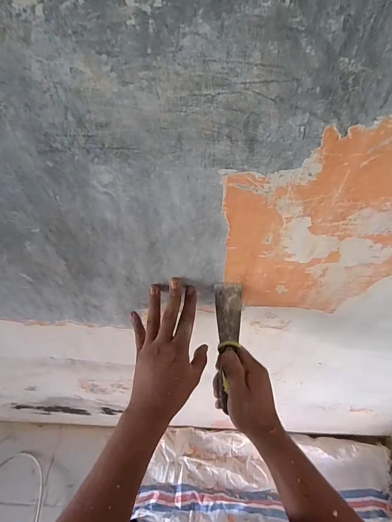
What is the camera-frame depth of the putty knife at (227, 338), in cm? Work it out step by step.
Edges: (227, 283), (227, 414)
Actual size parallel to the image plane ≈ 18.3 cm
Apparent size = 414 − 283 = 131 px
Focal length ≈ 300 px
Depth = focal length × actual size / apparent size = 300 × 18.3 / 131 = 41.9 cm
